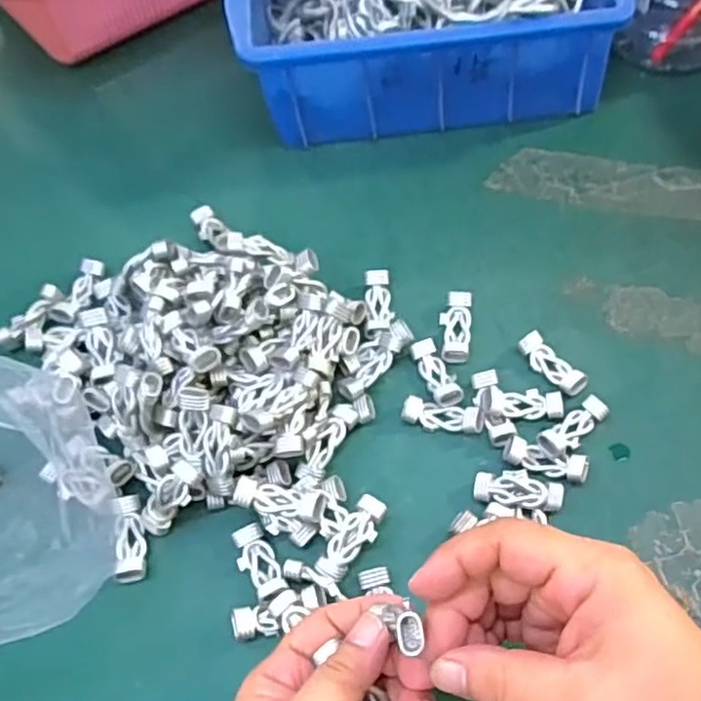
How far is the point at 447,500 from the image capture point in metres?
0.339

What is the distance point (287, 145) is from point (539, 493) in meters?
0.306

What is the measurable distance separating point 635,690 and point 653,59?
45.2 centimetres

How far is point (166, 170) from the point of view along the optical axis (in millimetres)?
516

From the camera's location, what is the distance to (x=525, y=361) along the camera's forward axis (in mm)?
375

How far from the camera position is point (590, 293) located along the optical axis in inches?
15.64

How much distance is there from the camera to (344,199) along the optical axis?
1.532ft

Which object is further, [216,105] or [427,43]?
[216,105]

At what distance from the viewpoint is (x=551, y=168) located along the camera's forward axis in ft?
1.496

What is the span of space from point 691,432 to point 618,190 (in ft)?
0.576

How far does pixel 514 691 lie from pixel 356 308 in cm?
25.4

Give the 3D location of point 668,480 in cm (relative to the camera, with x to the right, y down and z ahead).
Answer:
(17.2, 6.9, 32.7)

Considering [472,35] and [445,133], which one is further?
[445,133]

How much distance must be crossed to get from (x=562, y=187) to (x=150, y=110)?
0.300 metres

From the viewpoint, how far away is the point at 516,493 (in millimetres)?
326

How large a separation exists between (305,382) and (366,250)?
0.391ft

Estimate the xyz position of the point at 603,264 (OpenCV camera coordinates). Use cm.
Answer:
(16.0, -5.1, 40.8)

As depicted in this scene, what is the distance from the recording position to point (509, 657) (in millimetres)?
206

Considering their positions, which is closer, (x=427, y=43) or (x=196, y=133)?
(x=427, y=43)

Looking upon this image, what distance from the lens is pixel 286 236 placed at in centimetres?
45.5

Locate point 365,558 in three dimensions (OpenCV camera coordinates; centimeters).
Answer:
(0.9, 10.6, 32.6)
